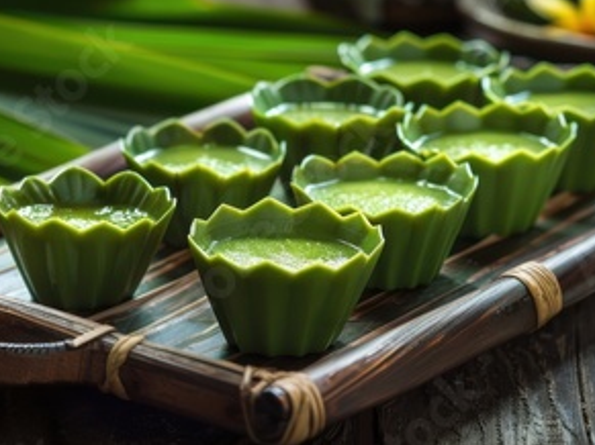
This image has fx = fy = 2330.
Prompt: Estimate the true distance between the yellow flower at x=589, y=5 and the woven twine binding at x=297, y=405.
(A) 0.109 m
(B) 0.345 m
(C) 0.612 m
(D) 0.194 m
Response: C

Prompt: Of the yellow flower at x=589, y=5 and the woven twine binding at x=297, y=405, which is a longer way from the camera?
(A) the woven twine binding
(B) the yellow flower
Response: B

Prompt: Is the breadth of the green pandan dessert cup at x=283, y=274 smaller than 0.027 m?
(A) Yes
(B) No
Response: B

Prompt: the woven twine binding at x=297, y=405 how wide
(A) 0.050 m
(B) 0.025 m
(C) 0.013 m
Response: B

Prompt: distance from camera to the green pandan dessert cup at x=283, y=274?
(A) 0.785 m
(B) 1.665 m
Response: A

